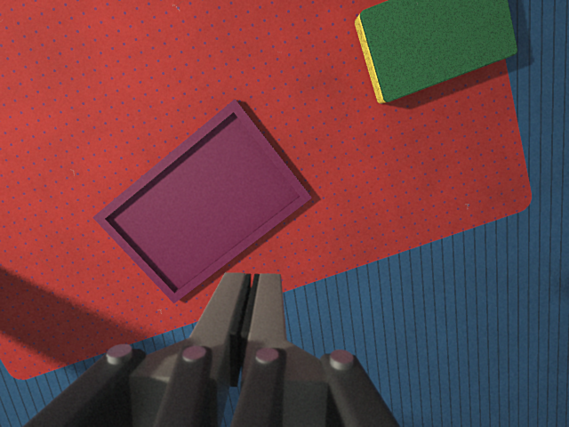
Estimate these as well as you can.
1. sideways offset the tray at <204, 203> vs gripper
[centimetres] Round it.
Probably 7 cm to the left.
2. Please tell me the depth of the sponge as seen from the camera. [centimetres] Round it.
Its depth is about 30 cm.
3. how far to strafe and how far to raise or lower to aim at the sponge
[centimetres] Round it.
Shift 13 cm to the right and 12 cm up.
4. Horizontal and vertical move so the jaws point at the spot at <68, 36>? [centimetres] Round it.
It needs 17 cm to the left and 13 cm up.
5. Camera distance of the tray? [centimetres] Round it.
About 34 cm from the camera.
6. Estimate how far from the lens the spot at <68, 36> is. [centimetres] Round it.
Its depth is about 31 cm.
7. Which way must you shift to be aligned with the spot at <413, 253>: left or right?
Right, no doubt.
